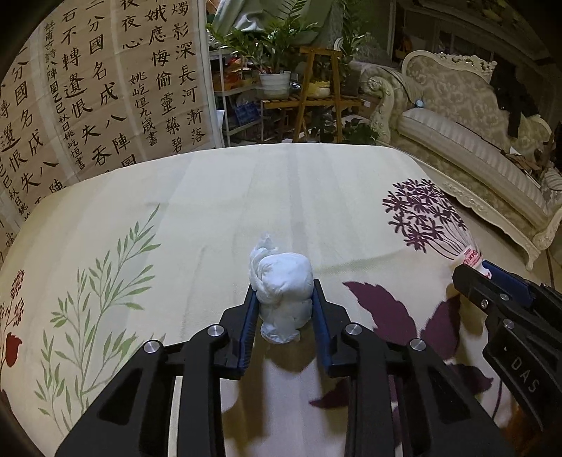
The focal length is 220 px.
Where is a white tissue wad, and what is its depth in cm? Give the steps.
Pixel: (281, 283)
Endpoints: (256, 291), (312, 284)
Apparent size = sqrt((312 - 256)**2 + (291 - 284)**2) = 56 px
Actual size ~ 2.8 cm
Depth = focal length * actual size / apparent size = 220 * 2.8 / 56 = 11.0 cm
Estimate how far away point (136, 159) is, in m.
0.639
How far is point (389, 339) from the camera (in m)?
0.112
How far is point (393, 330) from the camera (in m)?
0.115
